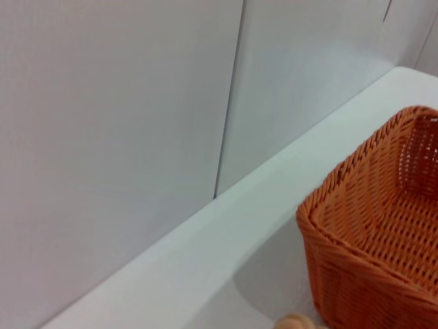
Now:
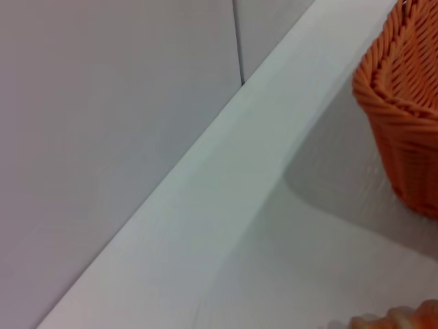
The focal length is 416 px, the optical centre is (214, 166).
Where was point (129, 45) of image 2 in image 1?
[146, 148]
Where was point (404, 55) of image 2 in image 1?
[334, 205]
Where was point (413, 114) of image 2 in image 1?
[333, 242]
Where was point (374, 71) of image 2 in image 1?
[312, 208]
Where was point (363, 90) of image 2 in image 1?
[302, 219]
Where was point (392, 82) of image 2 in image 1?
[324, 221]
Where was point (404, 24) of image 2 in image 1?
[337, 183]
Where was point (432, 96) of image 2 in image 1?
[353, 242]
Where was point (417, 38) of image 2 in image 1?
[346, 196]
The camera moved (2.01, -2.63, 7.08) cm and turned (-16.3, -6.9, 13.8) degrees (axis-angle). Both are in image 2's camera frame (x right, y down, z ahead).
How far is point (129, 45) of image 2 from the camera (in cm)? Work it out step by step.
Same point in image 1: (146, 148)
Lens distortion: small
Corrected for the turn = (146, 148) rotated by (16.3, 6.9, -13.8) degrees = (177, 38)
Disparity in x = 177 − 129 = 48 px
Pixels from centre = 177 − 214 = -37 px
Depth = (focal length × move right − pixels from centre × move ahead) / disparity = (416 × 2.01 − (-37) × 7.08) / 48 = (836.16 − (-261.96)) / 48 = 1098.12 / 48 = 22.9 cm
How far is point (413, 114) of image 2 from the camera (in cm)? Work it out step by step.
Same point in image 1: (333, 242)
Lens distortion: small
Corrected for the turn = (333, 242) rotated by (16.3, 6.9, -13.8) degrees = (390, 86)
Disparity in y = 86 − 114 = -28 px
Pixels from centre = 86 − 166 = -80 px
Depth = (focal length × move down − pixels from centre × move ahead) / disparity = (416 × (-2.63) − (-80) × 7.08) / (-28) = (-1094.08 − (-566.4)) / (-28) = -527.68 / (-28) = 18.8 cm
